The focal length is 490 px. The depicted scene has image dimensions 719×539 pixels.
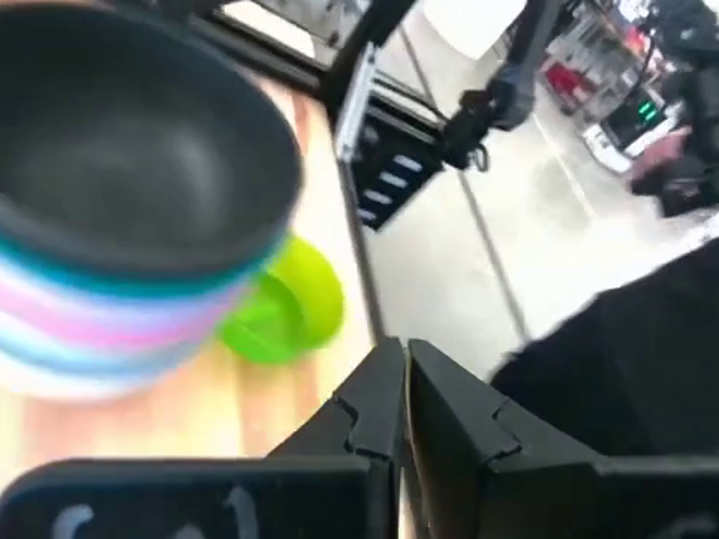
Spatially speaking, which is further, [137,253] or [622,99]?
[622,99]

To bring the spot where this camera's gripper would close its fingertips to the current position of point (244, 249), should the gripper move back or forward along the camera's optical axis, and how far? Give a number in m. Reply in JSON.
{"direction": "forward", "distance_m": 0.088}

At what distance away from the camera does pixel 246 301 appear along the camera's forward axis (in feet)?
1.329

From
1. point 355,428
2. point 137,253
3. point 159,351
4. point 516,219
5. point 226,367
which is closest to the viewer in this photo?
point 355,428

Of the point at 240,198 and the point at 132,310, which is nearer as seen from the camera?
the point at 132,310

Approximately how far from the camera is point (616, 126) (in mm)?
4720

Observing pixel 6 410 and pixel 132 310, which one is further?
pixel 6 410

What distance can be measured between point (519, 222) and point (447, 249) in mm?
884

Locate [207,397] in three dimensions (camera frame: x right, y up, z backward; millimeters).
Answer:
(-107, -91, -341)

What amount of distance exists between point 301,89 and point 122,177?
440 millimetres

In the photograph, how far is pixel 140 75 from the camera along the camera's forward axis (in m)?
0.254

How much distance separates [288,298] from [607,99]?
17.263 feet

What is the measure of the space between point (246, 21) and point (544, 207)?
3.083 meters

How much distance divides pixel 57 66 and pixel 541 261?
289.0 cm

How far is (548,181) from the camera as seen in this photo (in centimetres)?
372.6

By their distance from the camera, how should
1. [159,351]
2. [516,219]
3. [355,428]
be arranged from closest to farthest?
[355,428] → [159,351] → [516,219]

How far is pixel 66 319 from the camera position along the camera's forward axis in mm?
185

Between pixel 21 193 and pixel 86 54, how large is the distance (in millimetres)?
74

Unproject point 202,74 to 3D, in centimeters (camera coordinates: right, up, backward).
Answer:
(-8.4, 10.5, -26.0)

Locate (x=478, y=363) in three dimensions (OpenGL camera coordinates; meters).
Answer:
(0.484, -0.382, -1.970)

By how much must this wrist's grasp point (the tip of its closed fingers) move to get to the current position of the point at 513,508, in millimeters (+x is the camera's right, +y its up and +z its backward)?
(5, -4, 60)

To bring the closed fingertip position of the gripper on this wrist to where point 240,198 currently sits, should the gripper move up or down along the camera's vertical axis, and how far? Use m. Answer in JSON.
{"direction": "up", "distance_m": 0.058}

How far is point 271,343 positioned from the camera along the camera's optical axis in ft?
1.200

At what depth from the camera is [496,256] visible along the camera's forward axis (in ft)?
8.440

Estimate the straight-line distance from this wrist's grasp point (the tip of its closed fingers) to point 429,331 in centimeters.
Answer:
182.5

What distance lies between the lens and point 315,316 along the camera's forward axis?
1.391 feet

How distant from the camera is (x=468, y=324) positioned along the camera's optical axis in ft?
6.825
